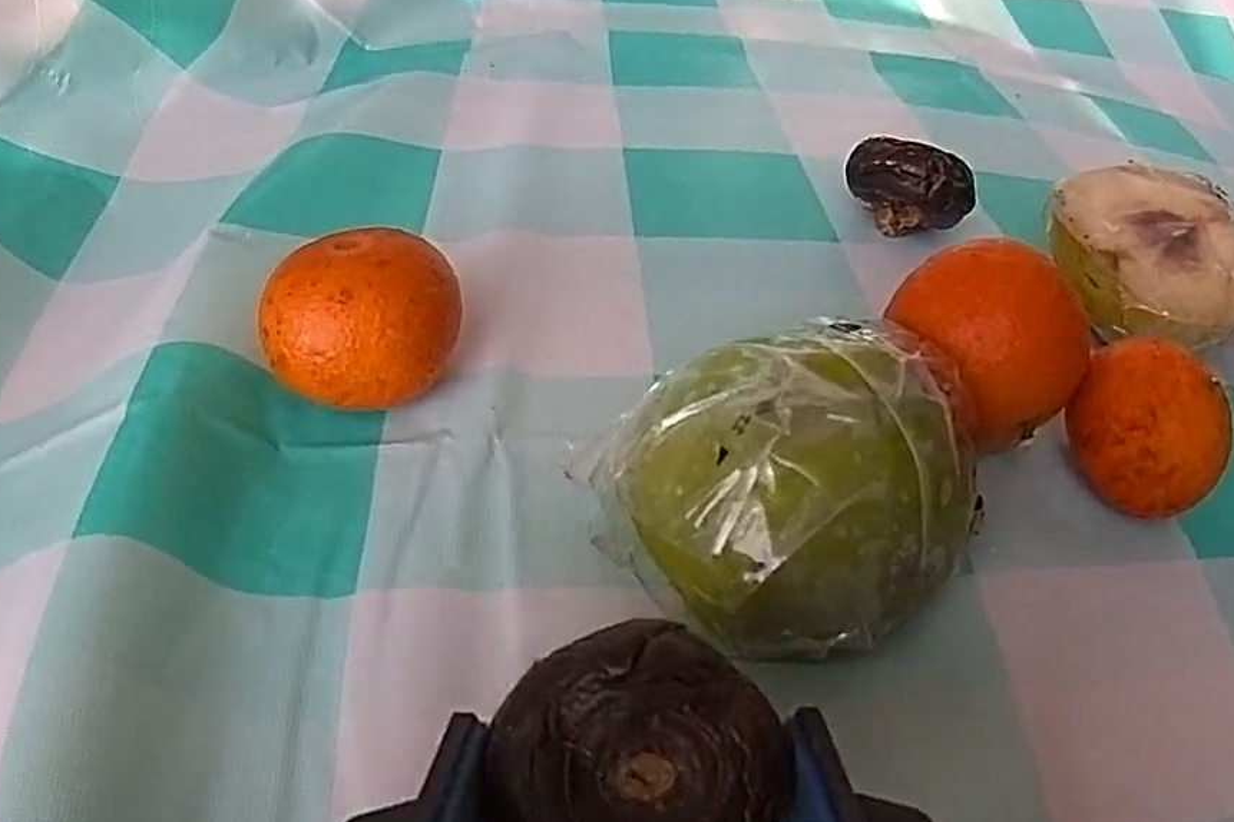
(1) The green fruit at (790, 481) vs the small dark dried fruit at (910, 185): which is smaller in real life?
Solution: the small dark dried fruit
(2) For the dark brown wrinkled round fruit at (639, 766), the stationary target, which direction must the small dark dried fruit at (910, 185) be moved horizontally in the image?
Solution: left
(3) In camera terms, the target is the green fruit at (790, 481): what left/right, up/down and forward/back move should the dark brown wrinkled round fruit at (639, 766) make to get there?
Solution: right by 2.2cm, then up by 3.6cm, then forward by 2.3cm
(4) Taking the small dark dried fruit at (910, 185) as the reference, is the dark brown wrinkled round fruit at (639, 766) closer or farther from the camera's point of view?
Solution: closer
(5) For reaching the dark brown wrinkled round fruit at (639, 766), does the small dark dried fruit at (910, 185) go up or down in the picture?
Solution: down
